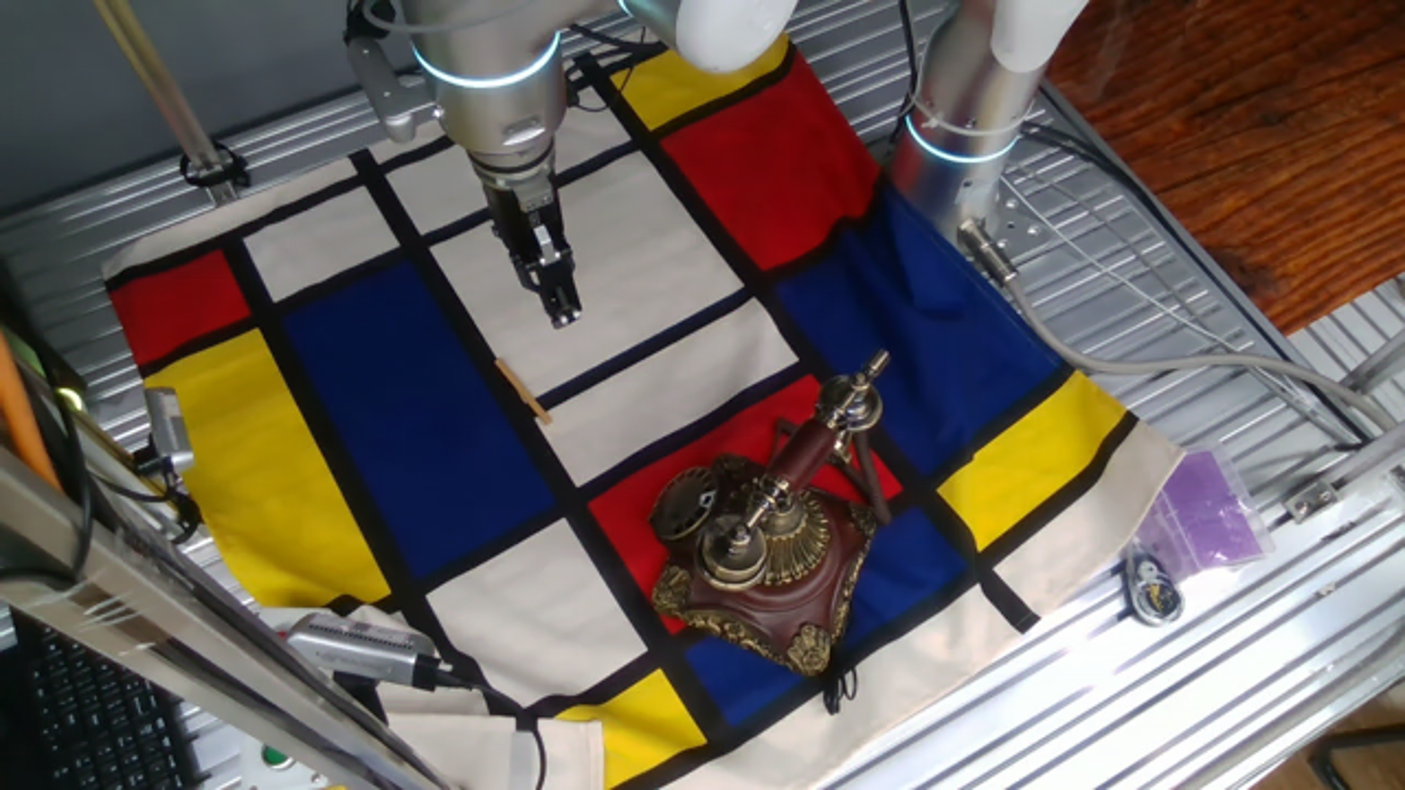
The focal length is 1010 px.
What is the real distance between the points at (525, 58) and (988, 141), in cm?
56.8
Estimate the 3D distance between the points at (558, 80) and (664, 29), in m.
0.118
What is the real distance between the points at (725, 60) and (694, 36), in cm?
3.1
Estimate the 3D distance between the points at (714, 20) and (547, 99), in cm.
16.0
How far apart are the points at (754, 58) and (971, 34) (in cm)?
37.8
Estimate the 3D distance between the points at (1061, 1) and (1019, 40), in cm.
4.7
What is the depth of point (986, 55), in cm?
95.7
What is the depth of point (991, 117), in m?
1.024
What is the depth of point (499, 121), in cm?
71.2
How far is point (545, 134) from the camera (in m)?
0.746
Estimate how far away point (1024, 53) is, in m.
0.948
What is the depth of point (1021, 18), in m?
0.894
